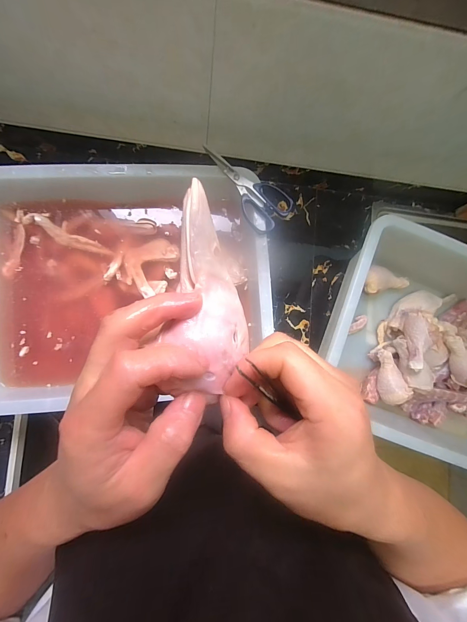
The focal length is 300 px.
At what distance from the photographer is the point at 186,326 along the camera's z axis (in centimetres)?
17.2

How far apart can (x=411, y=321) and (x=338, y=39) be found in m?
0.507

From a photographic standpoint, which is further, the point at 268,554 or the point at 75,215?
the point at 75,215

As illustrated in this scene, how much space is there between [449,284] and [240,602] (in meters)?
0.724

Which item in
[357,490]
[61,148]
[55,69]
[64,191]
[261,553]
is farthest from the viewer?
[61,148]

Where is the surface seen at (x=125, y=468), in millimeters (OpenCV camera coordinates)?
(-55, 81, 152)

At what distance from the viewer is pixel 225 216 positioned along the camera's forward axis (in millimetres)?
573

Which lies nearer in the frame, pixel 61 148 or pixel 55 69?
pixel 55 69

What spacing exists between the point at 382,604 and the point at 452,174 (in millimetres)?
695

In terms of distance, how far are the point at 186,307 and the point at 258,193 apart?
0.397 metres

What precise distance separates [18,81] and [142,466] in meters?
0.566

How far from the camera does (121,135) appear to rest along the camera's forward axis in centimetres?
52.5

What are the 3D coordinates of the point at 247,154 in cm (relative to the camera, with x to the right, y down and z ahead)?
(2.6, -29.4, 55.9)

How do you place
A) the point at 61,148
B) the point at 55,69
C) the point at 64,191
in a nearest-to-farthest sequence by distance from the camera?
the point at 55,69 → the point at 64,191 → the point at 61,148

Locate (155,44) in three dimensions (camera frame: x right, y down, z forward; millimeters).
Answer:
(-96, -325, 362)

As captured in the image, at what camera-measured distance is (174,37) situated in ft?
1.149

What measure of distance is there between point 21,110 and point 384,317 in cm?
78.5

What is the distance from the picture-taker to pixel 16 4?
12.98 inches

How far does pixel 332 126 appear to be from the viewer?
0.474m

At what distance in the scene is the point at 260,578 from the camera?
202 mm

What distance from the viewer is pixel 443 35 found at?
32.7cm

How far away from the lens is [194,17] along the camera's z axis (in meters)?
0.323
